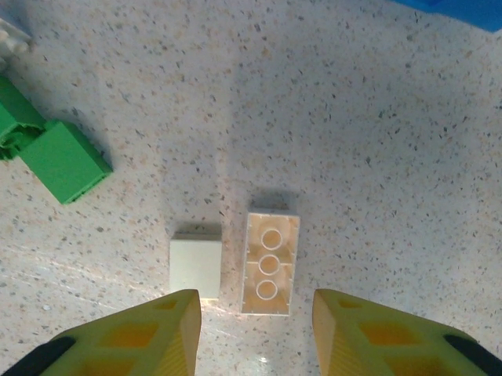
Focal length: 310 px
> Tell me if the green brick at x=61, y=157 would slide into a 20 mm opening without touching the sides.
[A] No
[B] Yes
A
